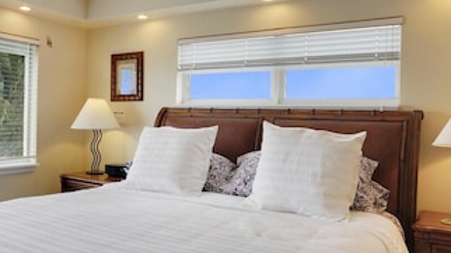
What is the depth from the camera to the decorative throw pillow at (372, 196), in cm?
254.5
